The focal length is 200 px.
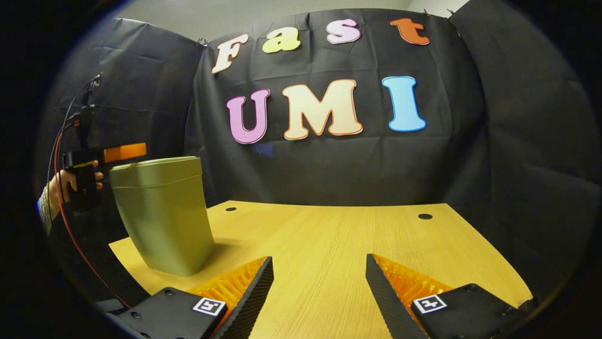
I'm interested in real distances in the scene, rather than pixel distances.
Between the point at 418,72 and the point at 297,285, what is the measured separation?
3.101ft

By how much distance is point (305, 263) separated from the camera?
361mm

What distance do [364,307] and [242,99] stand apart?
1.10 metres

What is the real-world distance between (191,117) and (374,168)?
107.5 centimetres

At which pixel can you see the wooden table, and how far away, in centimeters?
[343,253], 38.7 centimeters

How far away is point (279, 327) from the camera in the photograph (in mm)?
178

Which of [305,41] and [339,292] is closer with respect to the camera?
[339,292]

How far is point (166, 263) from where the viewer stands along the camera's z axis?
11.53 inches

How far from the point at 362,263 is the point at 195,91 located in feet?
4.38

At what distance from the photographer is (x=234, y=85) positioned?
995 millimetres

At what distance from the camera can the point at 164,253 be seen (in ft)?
0.95

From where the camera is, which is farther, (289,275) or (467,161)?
(467,161)

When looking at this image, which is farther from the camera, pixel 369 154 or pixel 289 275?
pixel 369 154

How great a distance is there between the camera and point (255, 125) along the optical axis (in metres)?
0.96

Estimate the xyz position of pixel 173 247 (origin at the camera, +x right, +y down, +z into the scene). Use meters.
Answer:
(-0.258, 0.166, 0.297)

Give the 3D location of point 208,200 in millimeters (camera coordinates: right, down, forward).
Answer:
(-559, 195, 1076)

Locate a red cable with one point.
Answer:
(66, 224)

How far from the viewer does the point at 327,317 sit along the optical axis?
0.643 feet

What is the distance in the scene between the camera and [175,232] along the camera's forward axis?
308 mm

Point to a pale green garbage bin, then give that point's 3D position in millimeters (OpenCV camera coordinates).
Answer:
(161, 216), at (-263, 91, 286)
